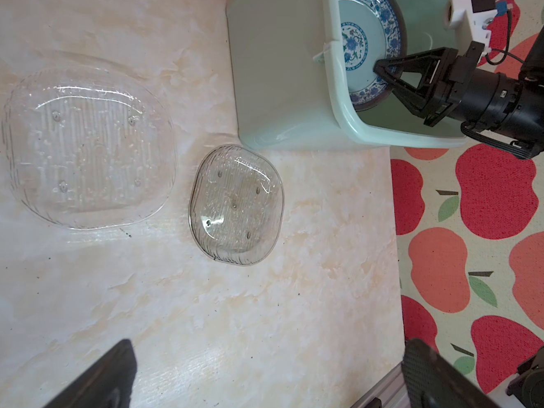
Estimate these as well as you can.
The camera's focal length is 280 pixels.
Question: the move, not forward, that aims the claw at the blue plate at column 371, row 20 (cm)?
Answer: Adjust 13 cm to the right and 11 cm up.

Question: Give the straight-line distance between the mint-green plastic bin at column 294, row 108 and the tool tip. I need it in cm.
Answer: 24 cm.

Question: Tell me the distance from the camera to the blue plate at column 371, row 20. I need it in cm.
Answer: 35 cm from the camera.

